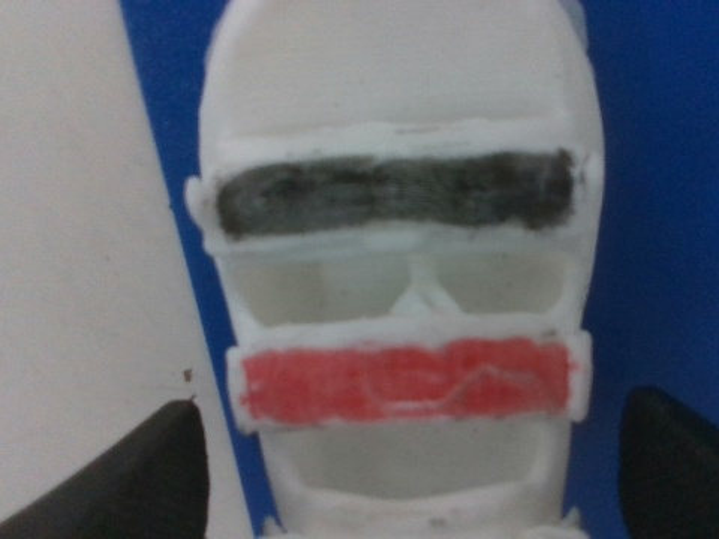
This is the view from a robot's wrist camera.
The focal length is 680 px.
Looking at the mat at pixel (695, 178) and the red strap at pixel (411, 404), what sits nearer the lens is the red strap.
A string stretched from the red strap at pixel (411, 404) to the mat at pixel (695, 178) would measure 65 mm.
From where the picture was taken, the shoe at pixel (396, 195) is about 85 mm away.
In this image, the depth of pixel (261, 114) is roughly 88 mm.
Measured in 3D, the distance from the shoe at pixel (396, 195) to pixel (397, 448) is 36 mm.
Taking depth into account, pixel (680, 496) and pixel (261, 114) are 79 mm apart.
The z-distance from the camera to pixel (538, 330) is 90 mm.
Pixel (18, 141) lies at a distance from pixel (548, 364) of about 100 mm.
